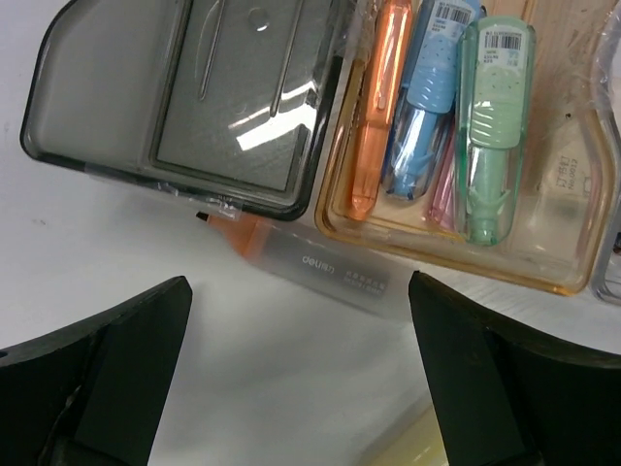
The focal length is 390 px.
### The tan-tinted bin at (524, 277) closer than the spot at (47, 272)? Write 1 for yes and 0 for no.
1

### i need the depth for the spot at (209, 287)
174mm.

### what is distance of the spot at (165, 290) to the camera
128mm.

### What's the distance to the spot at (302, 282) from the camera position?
174mm.

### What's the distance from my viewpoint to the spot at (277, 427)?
177mm.

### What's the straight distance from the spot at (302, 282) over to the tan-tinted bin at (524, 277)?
92mm.

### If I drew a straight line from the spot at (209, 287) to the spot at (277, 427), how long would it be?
72mm.

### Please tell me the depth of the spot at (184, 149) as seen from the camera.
170mm.

